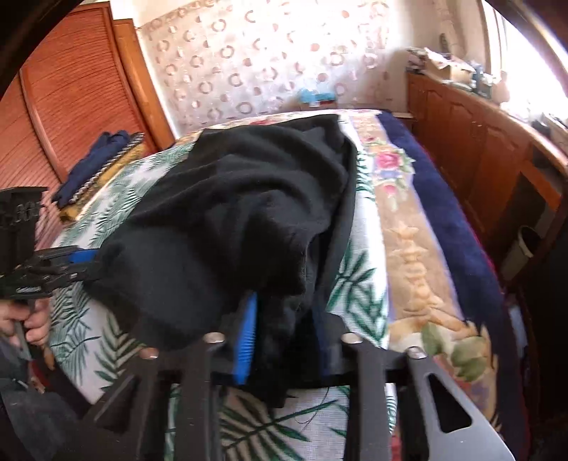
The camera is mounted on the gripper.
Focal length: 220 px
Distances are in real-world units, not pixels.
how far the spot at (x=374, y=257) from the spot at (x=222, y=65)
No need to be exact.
Somewhere around 226 cm.

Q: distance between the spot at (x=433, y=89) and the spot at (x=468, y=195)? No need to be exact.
Roughly 84 cm in a straight line.

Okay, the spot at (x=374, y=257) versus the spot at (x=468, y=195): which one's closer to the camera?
Should be the spot at (x=374, y=257).

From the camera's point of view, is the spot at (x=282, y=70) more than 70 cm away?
Yes.

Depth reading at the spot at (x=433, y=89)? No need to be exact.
That's 104 cm.

